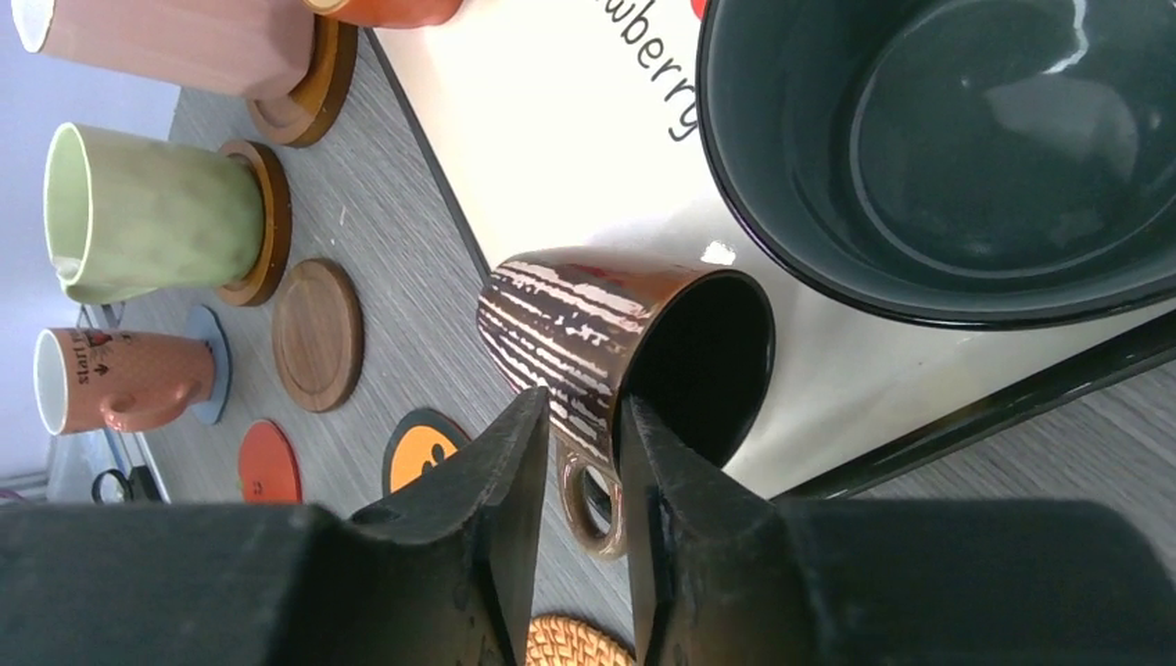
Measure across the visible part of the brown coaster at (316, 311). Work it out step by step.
Physical span ~ 8.7 cm
Opposite edges: (317, 260), (317, 411)
Apparent span = 411 - 260 = 151 px
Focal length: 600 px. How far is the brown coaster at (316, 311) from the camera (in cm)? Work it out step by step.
Distance = focal length * physical span / apparent span = 600 * 8.7 / 151 = 34.6 cm
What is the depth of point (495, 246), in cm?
25.3
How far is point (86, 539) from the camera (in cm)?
3.2
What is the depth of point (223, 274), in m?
0.366
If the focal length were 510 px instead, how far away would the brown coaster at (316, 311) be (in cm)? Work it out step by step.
Distance = focal length * physical span / apparent span = 510 * 8.7 / 151 = 29.4 cm
